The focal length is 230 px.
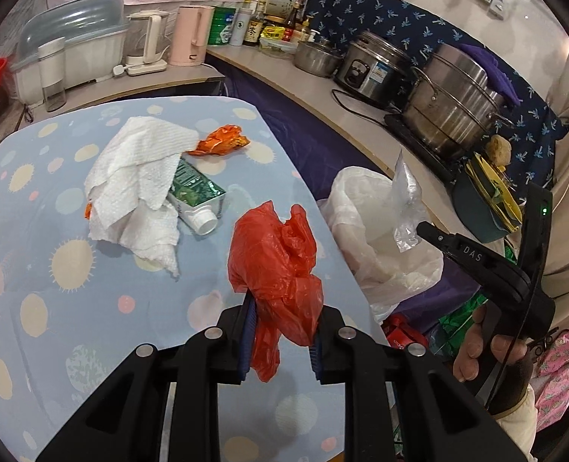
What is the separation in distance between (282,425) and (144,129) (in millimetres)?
333

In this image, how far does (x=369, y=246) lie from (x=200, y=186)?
225 mm

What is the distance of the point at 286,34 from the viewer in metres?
0.824

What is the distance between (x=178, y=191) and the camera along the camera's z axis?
0.230 meters

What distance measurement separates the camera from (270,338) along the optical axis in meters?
0.101

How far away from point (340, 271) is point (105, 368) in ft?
1.004

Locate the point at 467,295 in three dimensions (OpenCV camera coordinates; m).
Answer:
(0.533, 0.188, 0.500)

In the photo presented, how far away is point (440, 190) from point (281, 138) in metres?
0.516

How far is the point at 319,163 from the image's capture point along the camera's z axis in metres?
0.670

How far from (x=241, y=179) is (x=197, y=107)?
0.225m

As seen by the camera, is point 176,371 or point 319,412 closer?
point 176,371

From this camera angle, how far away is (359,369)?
5.8cm

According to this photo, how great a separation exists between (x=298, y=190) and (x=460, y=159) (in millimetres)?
619

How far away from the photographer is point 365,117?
588mm

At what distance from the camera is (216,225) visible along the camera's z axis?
25.5 centimetres

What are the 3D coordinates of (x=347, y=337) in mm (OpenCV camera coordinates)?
(22, 38, 74)

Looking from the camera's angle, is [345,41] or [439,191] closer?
[439,191]

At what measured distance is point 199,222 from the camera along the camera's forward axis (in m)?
0.232

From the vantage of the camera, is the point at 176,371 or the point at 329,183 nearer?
the point at 176,371

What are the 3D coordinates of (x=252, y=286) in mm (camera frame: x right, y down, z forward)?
(-14, 23, 95)

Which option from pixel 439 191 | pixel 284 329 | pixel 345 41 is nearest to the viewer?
pixel 284 329

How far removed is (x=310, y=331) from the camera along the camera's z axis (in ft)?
0.277

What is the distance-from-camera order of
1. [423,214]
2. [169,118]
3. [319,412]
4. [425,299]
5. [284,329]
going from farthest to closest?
[425,299] > [169,118] > [423,214] > [319,412] > [284,329]
